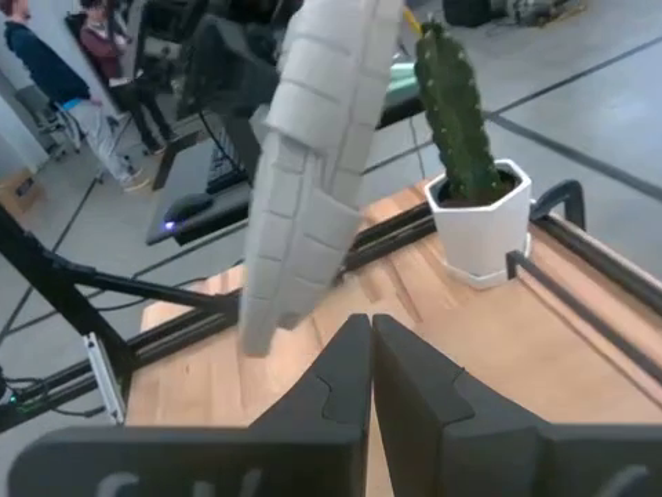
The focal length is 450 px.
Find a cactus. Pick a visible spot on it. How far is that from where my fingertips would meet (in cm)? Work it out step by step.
Where the fingertips would meet: at (377, 327), depth ≈ 10.9 cm
Cactus: at (444, 73), depth ≈ 51.4 cm
Forward = object depth - fingertip depth = 51.4 - 10.9 = 40.5 cm
Right of the fingertips ≈ 11.7 cm
Down from the fingertips ≈ -22.2 cm
Straight-line distance = sqrt(forward^2 + right^2 + down^2) = sqrt(40.5^2 + 11.7^2 + (-22.2)^2) = 47.6 cm
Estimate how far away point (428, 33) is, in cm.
49.7
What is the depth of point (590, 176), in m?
2.203
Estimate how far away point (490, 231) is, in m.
0.593
